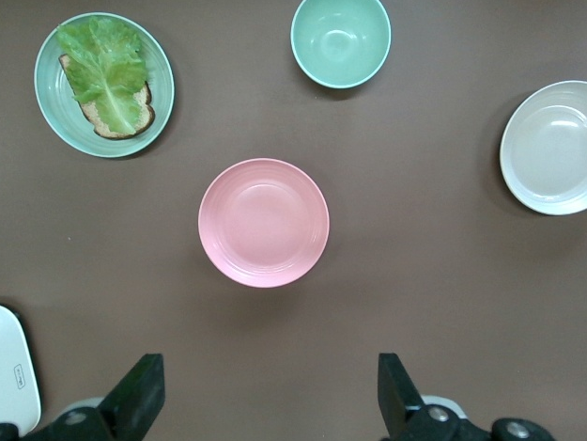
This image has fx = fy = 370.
Prompt: So how far is the point at [546, 395] from the pink plate near [263, 221]?
Response: 56.6cm.

Prompt: distance camera the point at [414, 247]
Response: 57.8cm.

Prompt: i need the depth for the point at [349, 220]
Response: 57.2cm.

Prompt: Can you estimate how far the beige plate near [552, 147] is from the point at [414, 247]?
Response: 25.8cm.

